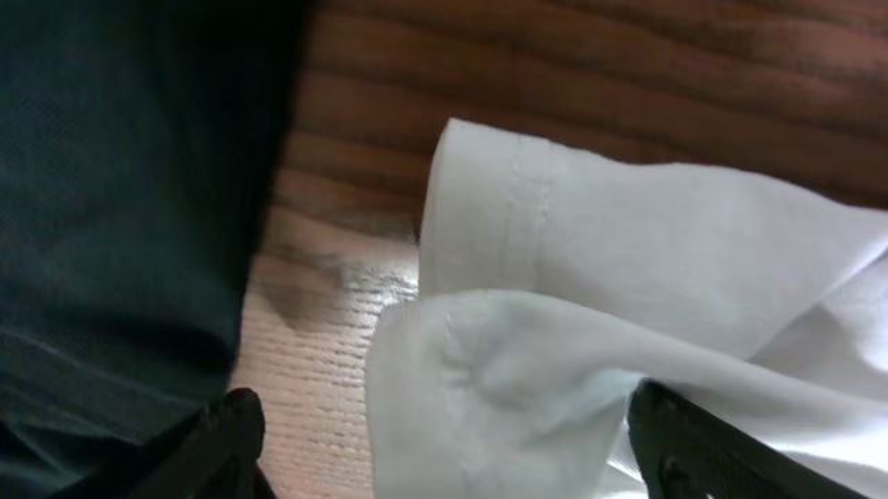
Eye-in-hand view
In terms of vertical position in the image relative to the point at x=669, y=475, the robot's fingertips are further up.
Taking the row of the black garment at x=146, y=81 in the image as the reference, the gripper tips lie below it.
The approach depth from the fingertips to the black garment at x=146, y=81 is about 0.9 in.
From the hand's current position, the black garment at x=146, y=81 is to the left.
